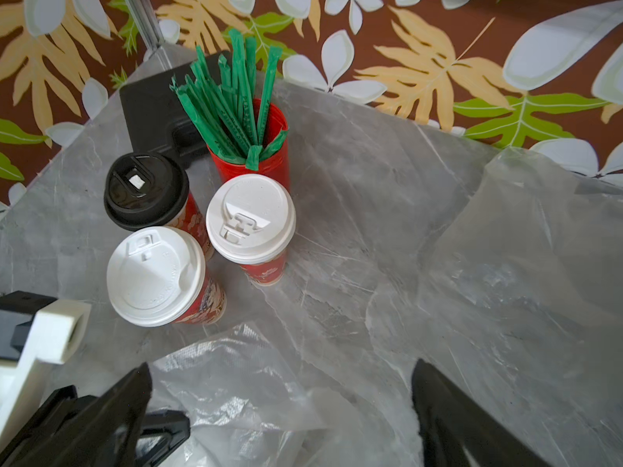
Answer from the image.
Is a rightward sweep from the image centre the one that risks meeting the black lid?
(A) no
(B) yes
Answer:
A
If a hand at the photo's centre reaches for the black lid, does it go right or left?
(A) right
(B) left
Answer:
B
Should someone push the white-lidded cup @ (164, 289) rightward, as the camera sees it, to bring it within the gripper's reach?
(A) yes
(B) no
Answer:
A
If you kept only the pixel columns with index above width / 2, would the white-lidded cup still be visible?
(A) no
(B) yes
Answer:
A
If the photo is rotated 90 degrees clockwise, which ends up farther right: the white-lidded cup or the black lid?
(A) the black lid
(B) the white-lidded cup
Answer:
A
